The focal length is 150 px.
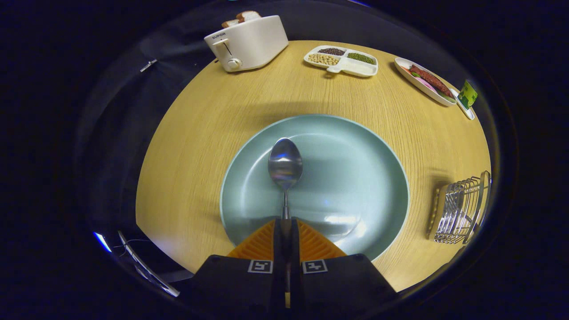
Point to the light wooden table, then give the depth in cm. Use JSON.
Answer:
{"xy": [214, 115], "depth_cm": 24.4}

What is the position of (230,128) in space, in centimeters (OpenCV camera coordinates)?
(-9.5, -7.1, 22.0)

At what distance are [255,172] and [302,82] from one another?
206mm

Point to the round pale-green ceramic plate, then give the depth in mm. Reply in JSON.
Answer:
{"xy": [356, 178], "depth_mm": 154}

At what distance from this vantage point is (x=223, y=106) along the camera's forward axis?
24.7cm

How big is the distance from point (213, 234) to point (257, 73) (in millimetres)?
374

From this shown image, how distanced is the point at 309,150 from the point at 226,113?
0.177 metres

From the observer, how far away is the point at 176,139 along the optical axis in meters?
0.252

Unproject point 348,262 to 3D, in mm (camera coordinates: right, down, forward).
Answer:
(33, 60, 57)

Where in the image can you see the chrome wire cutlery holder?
[460,211]

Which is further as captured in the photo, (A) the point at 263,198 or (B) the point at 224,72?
(B) the point at 224,72

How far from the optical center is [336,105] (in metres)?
0.196

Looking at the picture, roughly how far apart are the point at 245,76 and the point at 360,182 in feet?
1.136

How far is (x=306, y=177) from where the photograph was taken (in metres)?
0.165

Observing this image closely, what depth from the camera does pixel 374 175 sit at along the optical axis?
14.9 centimetres

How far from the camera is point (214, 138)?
22.1 cm

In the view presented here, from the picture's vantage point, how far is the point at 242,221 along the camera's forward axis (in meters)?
0.152

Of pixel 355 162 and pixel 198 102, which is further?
pixel 198 102

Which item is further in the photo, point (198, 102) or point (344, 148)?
point (198, 102)

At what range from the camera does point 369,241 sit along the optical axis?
0.412 ft
